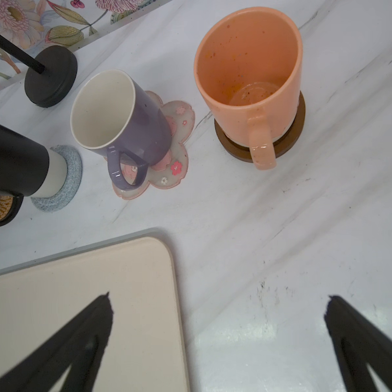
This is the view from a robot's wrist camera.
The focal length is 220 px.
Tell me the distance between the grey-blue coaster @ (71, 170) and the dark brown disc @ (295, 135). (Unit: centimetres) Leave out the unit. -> 33.1
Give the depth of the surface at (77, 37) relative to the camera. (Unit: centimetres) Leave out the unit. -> 44.8
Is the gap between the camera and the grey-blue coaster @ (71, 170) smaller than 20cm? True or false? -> False
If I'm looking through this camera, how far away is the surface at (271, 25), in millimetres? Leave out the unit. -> 176
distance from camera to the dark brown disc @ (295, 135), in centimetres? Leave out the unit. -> 23.4
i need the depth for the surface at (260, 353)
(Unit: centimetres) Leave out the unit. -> 22.4
